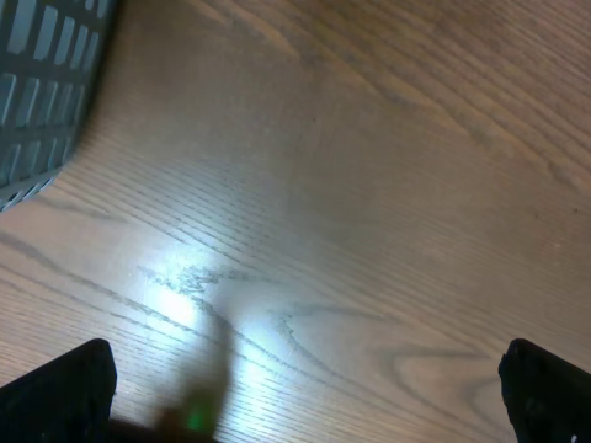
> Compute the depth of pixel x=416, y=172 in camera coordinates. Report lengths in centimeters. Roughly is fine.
35 cm
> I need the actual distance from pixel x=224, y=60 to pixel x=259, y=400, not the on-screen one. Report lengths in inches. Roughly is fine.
12 in
